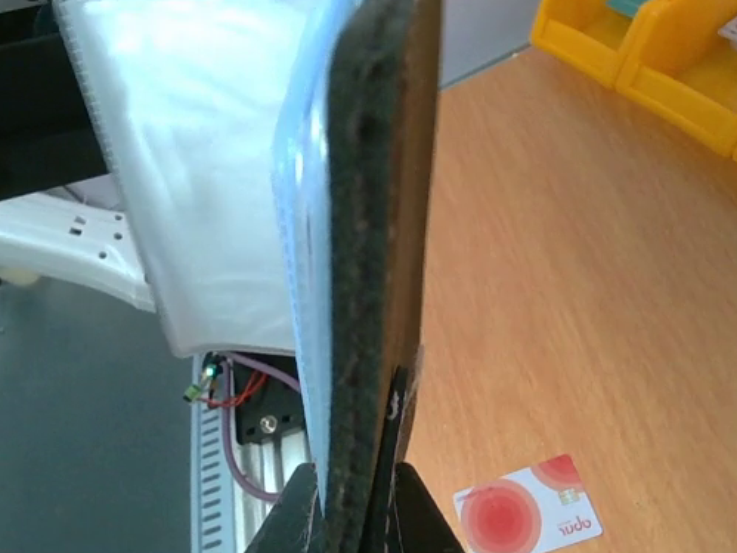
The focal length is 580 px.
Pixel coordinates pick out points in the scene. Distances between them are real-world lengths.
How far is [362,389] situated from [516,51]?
2.127 ft

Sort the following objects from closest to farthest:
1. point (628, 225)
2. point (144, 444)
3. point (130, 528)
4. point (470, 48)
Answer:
1. point (628, 225)
2. point (130, 528)
3. point (144, 444)
4. point (470, 48)

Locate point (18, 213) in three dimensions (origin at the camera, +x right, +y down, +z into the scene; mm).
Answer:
(-253, -45, 410)

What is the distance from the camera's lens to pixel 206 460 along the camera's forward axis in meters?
0.50

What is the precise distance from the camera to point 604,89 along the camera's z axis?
0.55 meters

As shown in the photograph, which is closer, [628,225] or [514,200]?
[628,225]

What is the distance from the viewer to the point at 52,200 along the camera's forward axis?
0.42 metres

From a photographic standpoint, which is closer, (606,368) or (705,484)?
(705,484)

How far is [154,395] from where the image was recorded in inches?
22.42

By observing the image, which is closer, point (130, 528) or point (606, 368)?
point (606, 368)

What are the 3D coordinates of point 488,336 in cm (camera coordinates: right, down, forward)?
(9.4, 4.7, 46.2)

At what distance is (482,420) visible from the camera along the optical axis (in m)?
0.43

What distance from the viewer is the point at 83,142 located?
18.3cm

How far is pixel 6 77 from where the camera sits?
0.17 metres

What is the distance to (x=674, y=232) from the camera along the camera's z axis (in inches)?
17.50

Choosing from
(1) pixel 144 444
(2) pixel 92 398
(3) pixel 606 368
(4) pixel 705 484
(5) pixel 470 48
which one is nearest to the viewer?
(4) pixel 705 484

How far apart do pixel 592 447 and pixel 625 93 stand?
11.67 inches

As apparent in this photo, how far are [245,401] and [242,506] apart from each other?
8.8 centimetres

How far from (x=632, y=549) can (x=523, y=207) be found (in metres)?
0.28

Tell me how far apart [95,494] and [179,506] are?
10.5 cm

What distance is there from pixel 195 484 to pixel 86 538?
0.402 ft

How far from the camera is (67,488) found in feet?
1.81

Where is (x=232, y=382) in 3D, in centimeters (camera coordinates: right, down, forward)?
(-12.3, 9.6, 52.3)
